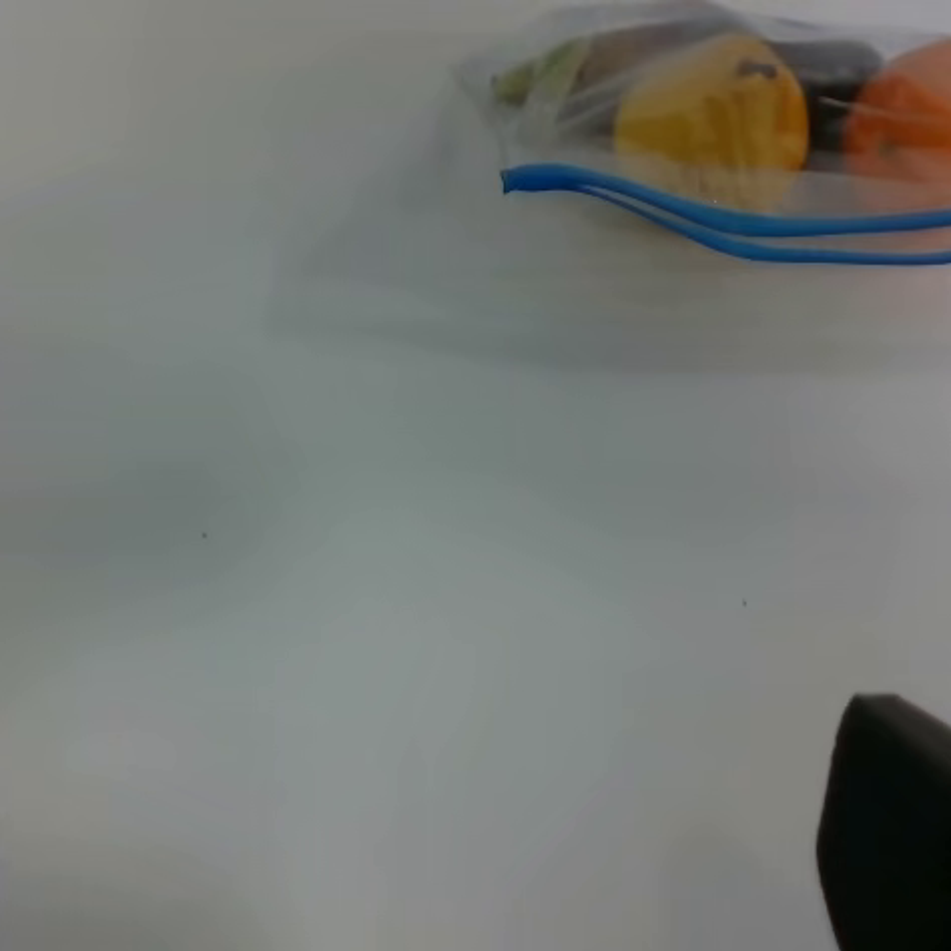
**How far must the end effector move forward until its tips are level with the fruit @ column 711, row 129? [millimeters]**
About 397 millimeters

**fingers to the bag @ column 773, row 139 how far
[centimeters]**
About 41.9 centimeters

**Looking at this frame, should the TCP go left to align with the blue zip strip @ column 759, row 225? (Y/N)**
N

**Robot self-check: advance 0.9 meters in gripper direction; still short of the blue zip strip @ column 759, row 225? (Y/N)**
N

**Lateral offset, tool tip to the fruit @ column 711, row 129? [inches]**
5.2 inches to the right

